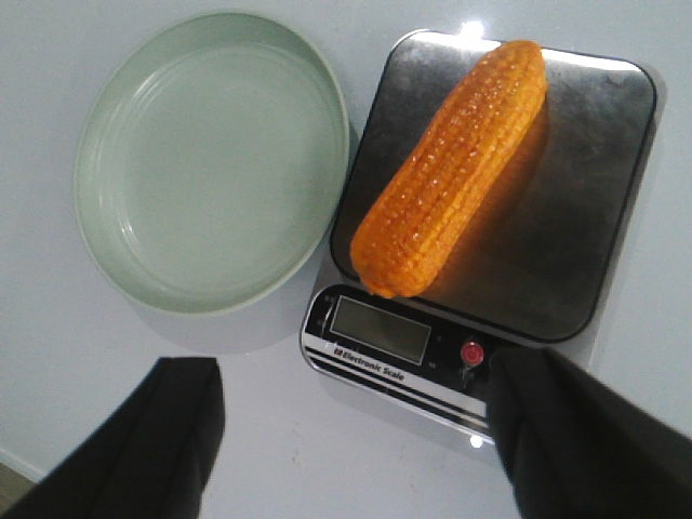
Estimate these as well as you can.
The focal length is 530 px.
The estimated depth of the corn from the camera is 10in.
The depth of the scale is 10in.
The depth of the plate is 14in.
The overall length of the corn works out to 5in.
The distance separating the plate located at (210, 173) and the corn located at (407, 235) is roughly 7in.
